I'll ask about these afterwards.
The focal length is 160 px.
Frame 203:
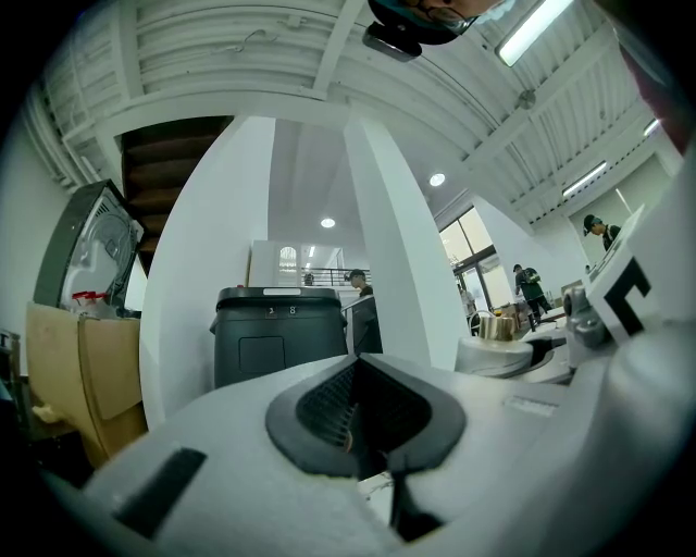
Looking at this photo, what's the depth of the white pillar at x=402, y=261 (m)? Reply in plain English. In this image, the depth of the white pillar at x=402, y=261 is roughly 0.49 m.
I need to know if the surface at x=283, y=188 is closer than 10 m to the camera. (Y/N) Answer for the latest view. Y
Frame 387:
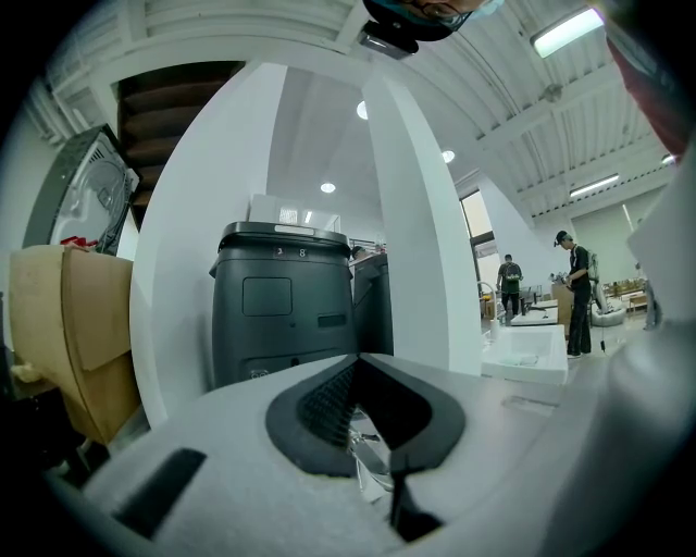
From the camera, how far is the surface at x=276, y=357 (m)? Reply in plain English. The surface at x=276, y=357 is at a depth of 0.46 m.
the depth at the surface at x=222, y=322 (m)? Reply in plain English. The distance from the camera to the surface at x=222, y=322 is 0.43 m.
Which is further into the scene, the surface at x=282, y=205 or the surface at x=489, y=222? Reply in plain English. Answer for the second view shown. Out of the surface at x=282, y=205 and the surface at x=489, y=222, the one further from the camera is the surface at x=489, y=222.
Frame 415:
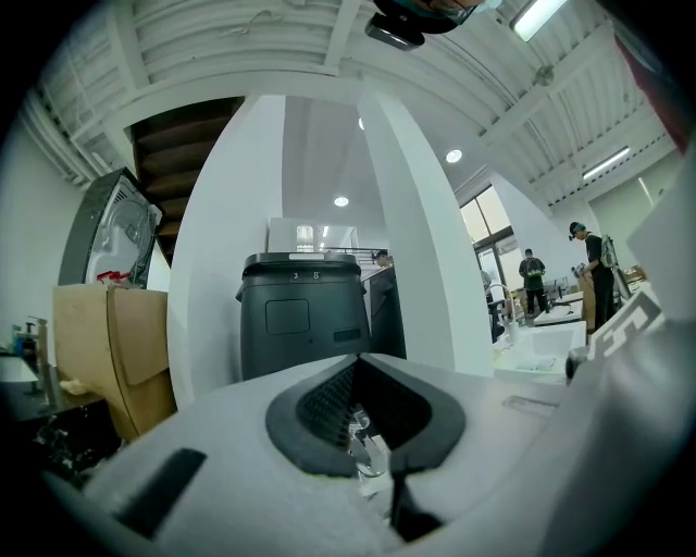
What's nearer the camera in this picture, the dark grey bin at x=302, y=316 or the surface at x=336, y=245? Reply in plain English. For the dark grey bin at x=302, y=316 versus the surface at x=336, y=245, closer to the camera is the dark grey bin at x=302, y=316.
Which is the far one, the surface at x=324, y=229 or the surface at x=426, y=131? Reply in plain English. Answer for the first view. Between the surface at x=324, y=229 and the surface at x=426, y=131, the greater distance from the camera belongs to the surface at x=324, y=229.
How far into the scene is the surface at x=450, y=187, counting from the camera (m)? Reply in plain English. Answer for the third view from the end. The surface at x=450, y=187 lies at roughly 4.45 m from the camera.
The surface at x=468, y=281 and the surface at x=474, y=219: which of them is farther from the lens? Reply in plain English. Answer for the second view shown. Comparing the surface at x=474, y=219 and the surface at x=468, y=281, the more distant object is the surface at x=474, y=219.
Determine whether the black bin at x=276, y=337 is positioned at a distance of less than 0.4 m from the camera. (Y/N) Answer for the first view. N
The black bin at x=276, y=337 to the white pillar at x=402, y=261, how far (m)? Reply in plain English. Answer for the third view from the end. The segment joining the black bin at x=276, y=337 and the white pillar at x=402, y=261 has a length of 0.50 m.
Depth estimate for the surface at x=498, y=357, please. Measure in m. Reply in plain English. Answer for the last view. The surface at x=498, y=357 sits 0.54 m from the camera.
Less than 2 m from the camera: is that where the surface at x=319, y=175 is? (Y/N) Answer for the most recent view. N
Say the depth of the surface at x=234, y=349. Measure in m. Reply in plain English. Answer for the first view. The estimated depth of the surface at x=234, y=349 from the camera is 0.46 m.
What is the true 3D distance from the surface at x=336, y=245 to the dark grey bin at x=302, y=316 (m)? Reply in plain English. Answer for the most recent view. The dark grey bin at x=302, y=316 lies at a distance from the surface at x=336, y=245 of about 5.57 m.
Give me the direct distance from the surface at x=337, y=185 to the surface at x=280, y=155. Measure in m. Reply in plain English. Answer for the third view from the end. The 3D distance between the surface at x=337, y=185 and the surface at x=280, y=155 comes to 1.84 m.
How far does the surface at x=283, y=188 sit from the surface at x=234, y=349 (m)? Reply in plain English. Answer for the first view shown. The distance of the surface at x=234, y=349 from the surface at x=283, y=188 is about 5.03 m.
